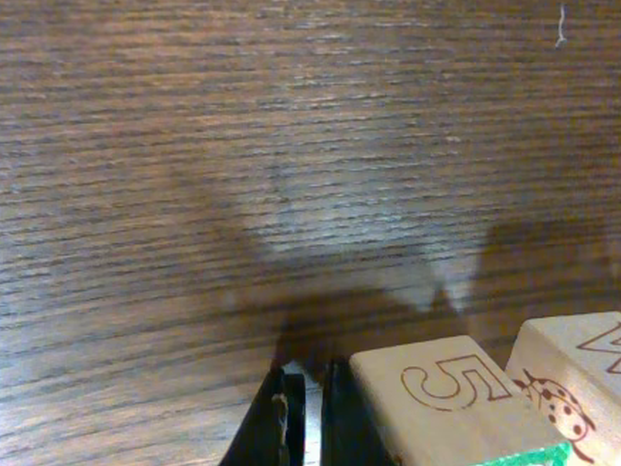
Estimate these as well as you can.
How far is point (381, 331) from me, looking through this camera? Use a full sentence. Seen from the camera, point (381, 331) lies at a depth of 9.9 cm.
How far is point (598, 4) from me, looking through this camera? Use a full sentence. Seen from the camera, point (598, 4) lies at a depth of 8.2 cm.
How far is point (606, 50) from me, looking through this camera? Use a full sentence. Seen from the camera, point (606, 50) lies at a depth of 8.7 cm.
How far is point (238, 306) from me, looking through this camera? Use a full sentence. Seen from the camera, point (238, 306) lies at a depth of 8.6 cm.
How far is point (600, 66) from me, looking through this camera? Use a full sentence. Seen from the camera, point (600, 66) lies at a depth of 8.8 cm.
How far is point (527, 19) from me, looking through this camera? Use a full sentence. Seen from the camera, point (527, 19) lies at a depth of 8.0 cm.
